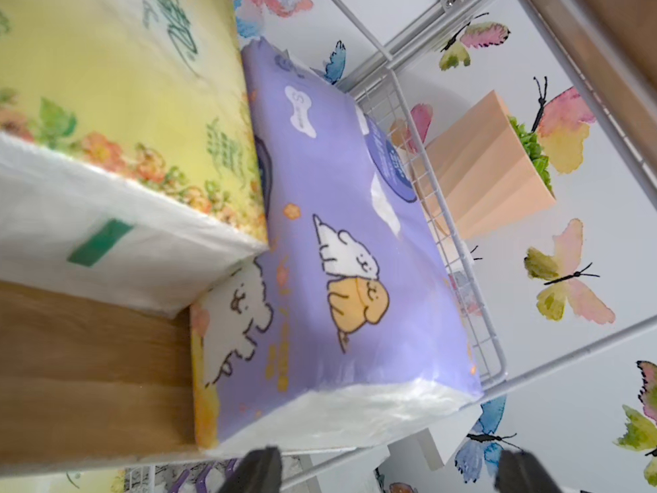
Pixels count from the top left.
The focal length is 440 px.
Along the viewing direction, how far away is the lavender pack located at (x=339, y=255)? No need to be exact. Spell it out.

one hundred thirty-five millimetres

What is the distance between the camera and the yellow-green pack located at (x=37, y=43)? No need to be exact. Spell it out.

ninety-eight millimetres

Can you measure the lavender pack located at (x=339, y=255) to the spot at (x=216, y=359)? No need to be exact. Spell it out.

forty-six millimetres

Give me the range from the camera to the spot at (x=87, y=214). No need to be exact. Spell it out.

one hundred seven millimetres

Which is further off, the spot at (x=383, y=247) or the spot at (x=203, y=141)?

the spot at (x=383, y=247)

